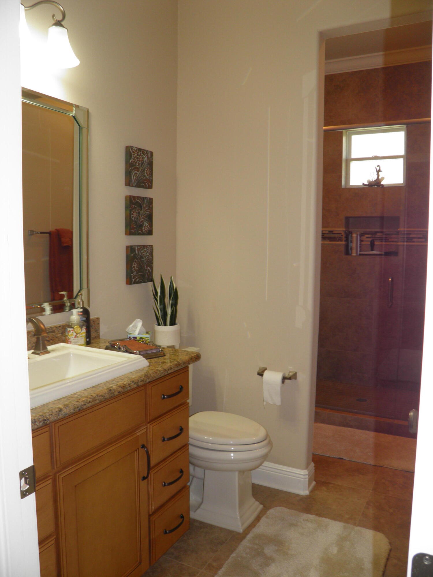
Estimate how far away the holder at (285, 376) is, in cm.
255.9
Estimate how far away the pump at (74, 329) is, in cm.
202.3
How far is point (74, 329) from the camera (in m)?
1.99
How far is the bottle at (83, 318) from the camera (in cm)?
211.9
